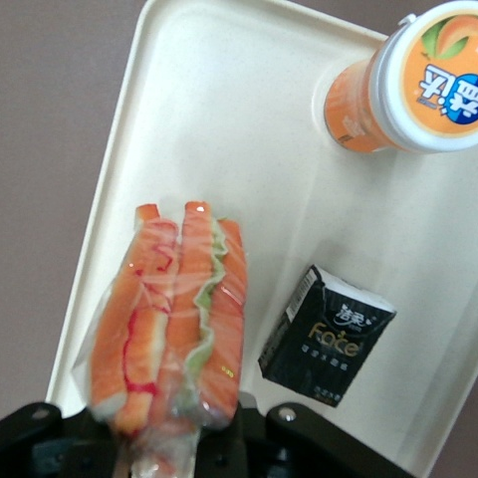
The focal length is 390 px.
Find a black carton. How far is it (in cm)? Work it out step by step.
Pixel: (329, 334)
Endpoints: (294, 391), (354, 287)
Size in pixels = √((354 - 294)² + (391 - 287)²) = 120 px
Real size ≈ 7.3 cm
Depth = focal length × real size / size in pixels = 390 × 7.3 / 120 = 23.7 cm
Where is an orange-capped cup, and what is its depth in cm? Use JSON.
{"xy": [427, 75], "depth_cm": 14.2}
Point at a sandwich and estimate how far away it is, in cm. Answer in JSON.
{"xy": [175, 309], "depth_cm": 11.9}
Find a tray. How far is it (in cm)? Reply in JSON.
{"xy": [213, 119], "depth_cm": 22.4}
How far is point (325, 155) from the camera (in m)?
0.229
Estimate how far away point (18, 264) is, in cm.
24.2
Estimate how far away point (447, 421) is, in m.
0.265
